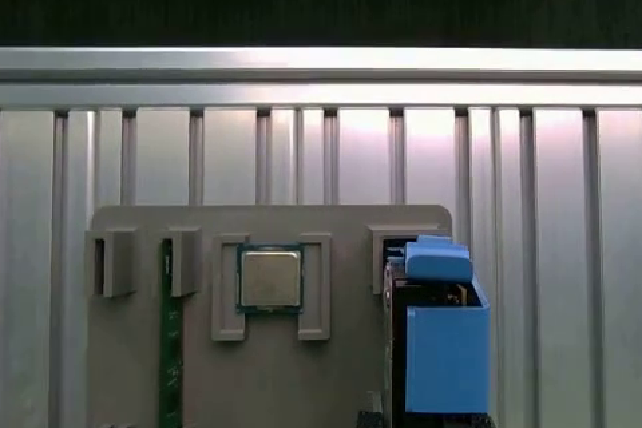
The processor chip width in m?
Approximately 0.034 m

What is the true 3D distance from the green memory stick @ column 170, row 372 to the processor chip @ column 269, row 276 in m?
Approximately 0.073 m

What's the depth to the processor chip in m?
Approximately 0.289 m

